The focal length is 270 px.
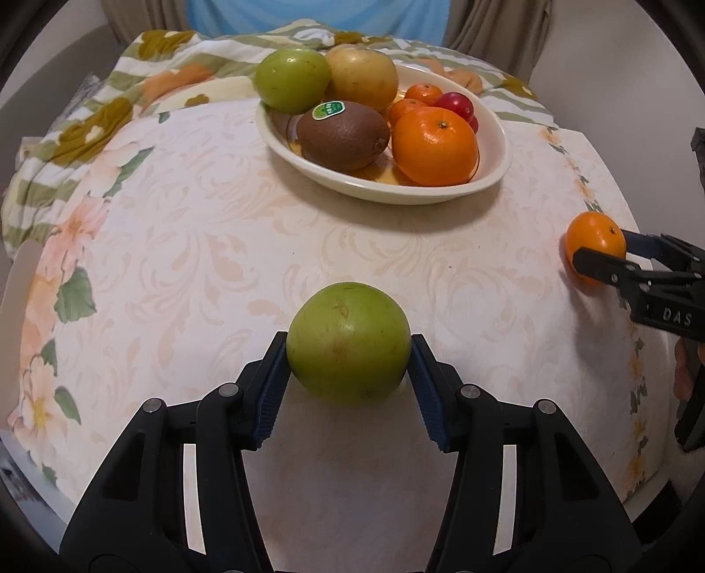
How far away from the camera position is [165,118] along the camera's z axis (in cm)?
22.6

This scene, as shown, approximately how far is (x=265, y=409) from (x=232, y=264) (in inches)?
3.92

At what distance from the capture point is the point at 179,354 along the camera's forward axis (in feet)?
0.41

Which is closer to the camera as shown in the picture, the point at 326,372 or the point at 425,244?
the point at 326,372

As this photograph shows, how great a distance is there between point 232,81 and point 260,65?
54.3 centimetres

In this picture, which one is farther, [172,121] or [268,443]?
[172,121]

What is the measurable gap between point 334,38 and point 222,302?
1064 millimetres

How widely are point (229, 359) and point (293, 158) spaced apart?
116 mm

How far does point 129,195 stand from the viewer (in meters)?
0.17

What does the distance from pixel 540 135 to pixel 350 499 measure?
40.9 centimetres

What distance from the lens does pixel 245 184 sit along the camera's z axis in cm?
17.8

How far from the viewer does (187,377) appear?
11.9 centimetres

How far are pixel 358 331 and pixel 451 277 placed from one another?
0.09 metres

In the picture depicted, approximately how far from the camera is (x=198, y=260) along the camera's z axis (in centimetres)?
15.0

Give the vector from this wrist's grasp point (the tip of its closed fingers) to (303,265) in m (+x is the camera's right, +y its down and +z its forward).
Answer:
(-0.027, -0.037, 0.022)

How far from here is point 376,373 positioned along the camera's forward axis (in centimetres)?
8.8

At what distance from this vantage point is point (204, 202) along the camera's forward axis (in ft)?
0.56

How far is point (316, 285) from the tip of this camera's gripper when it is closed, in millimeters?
36

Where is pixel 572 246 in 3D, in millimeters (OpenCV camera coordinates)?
(165, -17, 152)

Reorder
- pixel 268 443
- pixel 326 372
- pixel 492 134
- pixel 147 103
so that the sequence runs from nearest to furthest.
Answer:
pixel 326 372
pixel 268 443
pixel 492 134
pixel 147 103

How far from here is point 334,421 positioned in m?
0.12

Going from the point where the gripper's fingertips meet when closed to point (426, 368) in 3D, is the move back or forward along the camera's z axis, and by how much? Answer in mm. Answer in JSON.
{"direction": "back", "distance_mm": 42}

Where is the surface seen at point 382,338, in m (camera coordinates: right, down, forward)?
(0.011, 0.024, 0.091)

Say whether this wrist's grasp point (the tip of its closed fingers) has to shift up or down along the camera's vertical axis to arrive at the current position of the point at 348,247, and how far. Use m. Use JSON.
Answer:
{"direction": "up", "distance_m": 0.047}

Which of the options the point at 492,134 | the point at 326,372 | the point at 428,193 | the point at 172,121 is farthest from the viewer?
the point at 172,121

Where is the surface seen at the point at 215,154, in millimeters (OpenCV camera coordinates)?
(-114, -96, 193)

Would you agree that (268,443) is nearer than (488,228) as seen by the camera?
Yes
